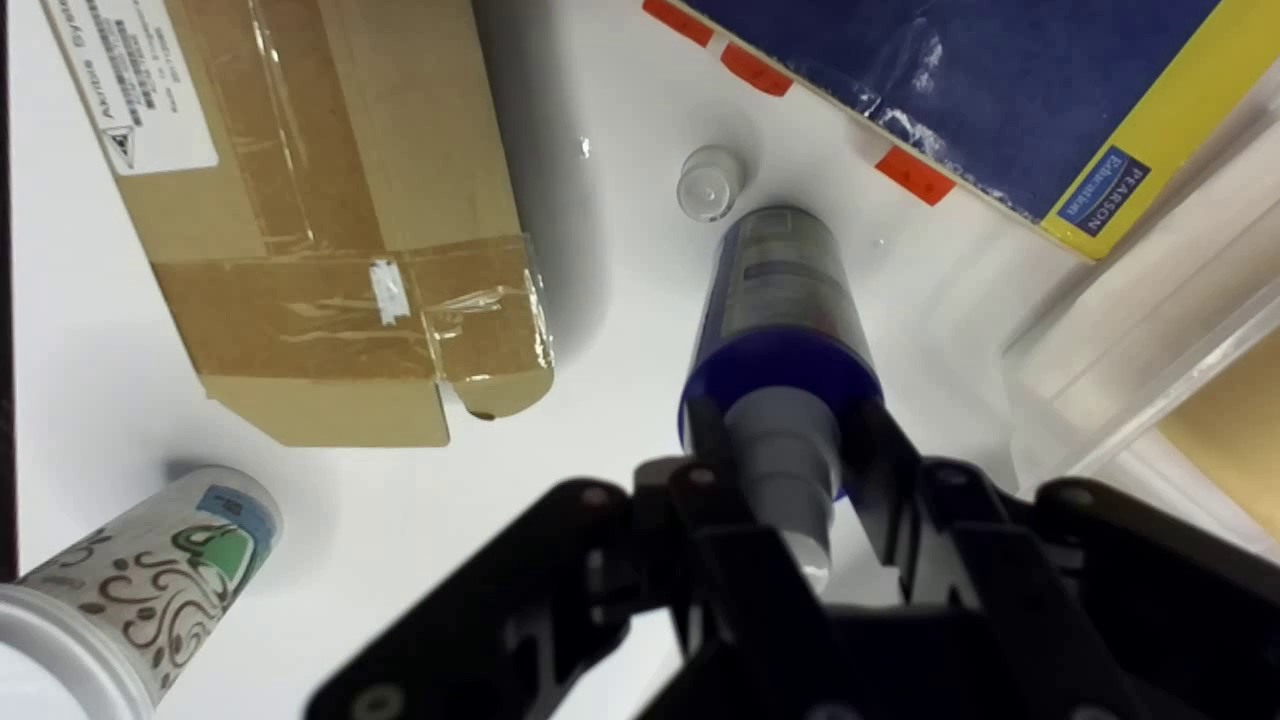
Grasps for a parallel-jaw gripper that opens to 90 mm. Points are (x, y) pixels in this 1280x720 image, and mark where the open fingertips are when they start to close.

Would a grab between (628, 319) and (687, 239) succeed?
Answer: No

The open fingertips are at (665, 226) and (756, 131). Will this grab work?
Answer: Yes

